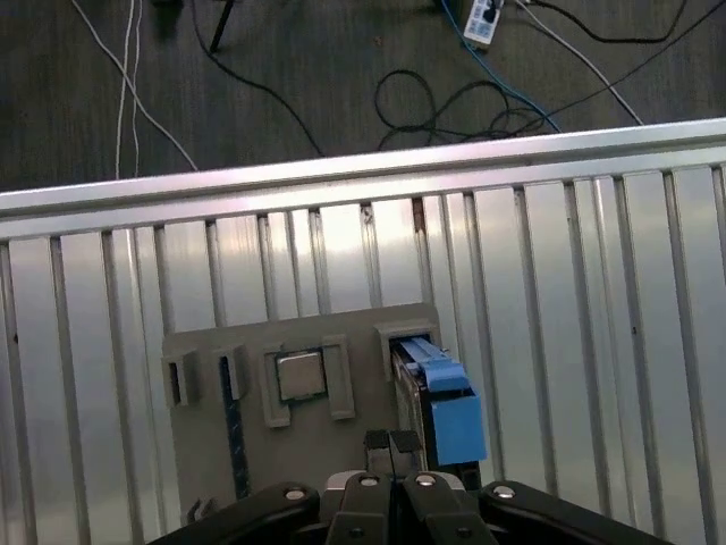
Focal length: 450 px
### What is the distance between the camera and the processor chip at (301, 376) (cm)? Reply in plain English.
The estimated depth of the processor chip at (301, 376) from the camera is 32.4 centimetres.

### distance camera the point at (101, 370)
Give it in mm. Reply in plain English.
The point at (101, 370) lies at roughly 340 millimetres from the camera.

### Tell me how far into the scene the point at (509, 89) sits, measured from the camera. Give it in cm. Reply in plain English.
The point at (509, 89) has a depth from the camera of 120.2 centimetres.

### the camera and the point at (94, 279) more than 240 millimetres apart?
Yes

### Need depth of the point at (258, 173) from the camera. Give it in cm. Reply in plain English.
The point at (258, 173) is at a depth of 34.4 centimetres.

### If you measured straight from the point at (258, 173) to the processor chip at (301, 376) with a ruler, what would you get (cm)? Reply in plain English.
The processor chip at (301, 376) lies at a distance from the point at (258, 173) of about 15.6 centimetres.

